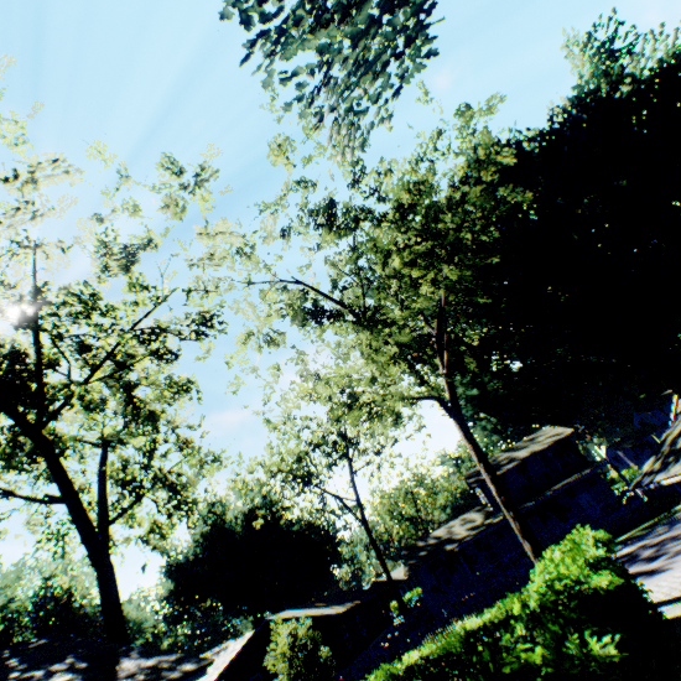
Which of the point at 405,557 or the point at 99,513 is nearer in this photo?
the point at 99,513

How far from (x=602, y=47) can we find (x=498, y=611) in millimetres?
35589

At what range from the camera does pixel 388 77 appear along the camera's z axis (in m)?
9.55

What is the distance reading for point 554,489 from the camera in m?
35.5

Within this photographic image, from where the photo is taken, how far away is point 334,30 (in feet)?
20.9

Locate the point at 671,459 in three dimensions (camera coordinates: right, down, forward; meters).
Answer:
(6.25, 2.24, 7.89)

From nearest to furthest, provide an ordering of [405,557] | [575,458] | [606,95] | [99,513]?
[99,513] → [606,95] → [575,458] → [405,557]

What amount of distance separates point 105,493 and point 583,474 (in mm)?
36226

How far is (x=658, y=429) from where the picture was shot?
83205mm

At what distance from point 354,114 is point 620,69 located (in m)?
25.9

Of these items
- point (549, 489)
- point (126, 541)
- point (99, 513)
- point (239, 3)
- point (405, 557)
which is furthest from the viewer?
point (405, 557)

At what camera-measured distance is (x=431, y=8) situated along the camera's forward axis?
8.41 meters

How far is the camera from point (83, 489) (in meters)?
13.7

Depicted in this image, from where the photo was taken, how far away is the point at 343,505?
5236 centimetres

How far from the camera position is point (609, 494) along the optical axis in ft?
126

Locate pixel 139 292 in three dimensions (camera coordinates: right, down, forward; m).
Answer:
(-7.97, -1.91, 15.24)

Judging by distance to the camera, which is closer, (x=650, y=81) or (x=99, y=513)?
(x=99, y=513)

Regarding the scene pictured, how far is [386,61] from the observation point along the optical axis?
31.7 ft

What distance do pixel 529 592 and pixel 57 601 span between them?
91.8m

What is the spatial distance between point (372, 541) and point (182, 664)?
158 ft

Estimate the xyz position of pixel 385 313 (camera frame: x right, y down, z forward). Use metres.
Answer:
(2.58, -1.61, 23.19)

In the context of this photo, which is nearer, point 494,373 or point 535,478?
point 494,373

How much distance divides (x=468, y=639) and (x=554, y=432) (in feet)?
111
